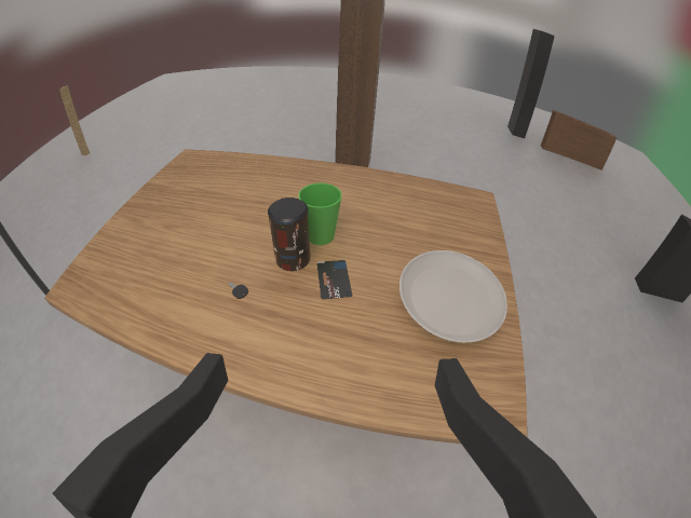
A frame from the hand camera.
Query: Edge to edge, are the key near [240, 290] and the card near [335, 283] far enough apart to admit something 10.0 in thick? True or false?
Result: False
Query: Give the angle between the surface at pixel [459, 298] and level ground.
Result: 0 degrees
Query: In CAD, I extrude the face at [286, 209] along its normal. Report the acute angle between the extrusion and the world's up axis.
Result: 0 degrees
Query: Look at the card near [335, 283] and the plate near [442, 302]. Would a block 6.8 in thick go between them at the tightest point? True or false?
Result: False
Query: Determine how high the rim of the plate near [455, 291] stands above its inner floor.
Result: 0.8 in
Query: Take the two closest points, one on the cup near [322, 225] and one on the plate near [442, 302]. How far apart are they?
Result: 6.0 in
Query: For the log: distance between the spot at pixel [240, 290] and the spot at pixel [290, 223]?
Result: 6.1 in
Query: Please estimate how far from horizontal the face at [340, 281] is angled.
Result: 0 degrees
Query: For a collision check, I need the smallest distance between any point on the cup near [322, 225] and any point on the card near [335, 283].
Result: 1.7 in
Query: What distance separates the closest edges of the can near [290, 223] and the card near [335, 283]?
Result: 0.5 in
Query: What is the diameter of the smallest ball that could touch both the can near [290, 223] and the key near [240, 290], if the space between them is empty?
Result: 2.8 in
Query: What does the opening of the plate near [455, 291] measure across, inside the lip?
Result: 7.6 in
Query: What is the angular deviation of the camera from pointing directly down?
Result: 43 degrees
